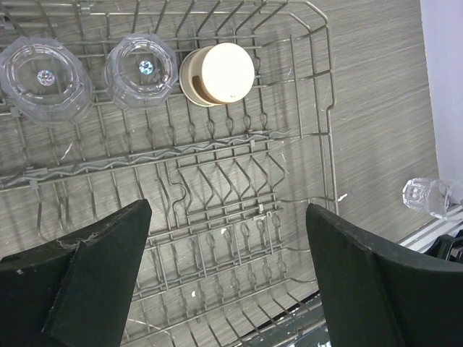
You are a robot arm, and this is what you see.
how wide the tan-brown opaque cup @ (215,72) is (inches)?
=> 2.5 inches.
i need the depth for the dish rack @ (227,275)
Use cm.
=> 45.0 centimetres.
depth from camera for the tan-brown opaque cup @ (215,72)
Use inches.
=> 12.3 inches.
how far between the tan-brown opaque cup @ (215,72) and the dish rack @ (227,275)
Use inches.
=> 12.0 inches.
